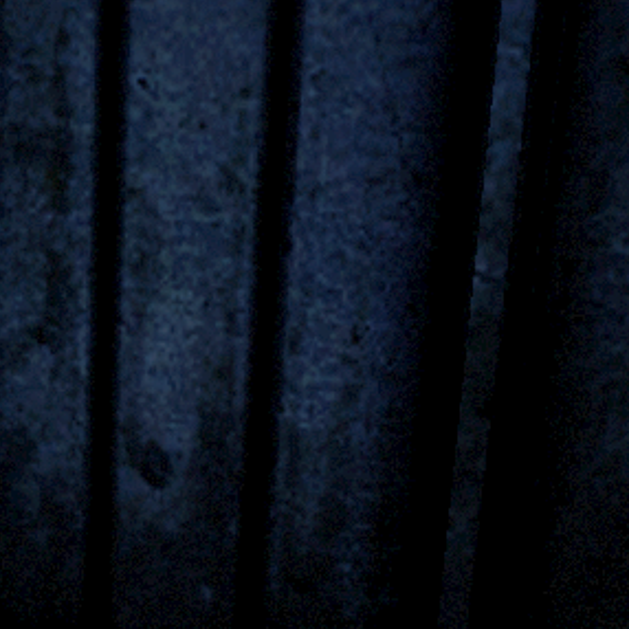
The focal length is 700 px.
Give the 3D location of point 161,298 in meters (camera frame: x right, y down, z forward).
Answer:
(-0.40, -0.03, 1.80)

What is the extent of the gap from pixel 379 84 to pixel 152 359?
2.85ft

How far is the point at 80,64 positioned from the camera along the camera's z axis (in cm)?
179

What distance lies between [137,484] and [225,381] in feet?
1.20

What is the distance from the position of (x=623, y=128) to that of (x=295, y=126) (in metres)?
0.77

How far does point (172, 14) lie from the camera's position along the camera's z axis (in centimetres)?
180

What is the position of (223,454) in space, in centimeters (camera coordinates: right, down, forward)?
(-24, 37, 180)

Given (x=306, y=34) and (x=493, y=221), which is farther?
(x=306, y=34)

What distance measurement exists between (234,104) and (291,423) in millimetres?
801

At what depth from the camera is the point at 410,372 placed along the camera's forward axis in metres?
1.81

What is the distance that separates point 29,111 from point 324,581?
143 centimetres

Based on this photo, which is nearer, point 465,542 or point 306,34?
point 465,542

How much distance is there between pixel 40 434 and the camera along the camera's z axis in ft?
5.88

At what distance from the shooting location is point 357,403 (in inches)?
71.1

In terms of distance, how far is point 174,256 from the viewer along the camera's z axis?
5.90 ft

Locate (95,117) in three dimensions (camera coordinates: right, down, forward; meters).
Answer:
(-0.55, -0.48, 1.79)

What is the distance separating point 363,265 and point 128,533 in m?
0.94

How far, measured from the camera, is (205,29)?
1798 millimetres

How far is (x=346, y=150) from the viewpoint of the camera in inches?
71.0

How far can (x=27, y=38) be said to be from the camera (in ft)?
5.87
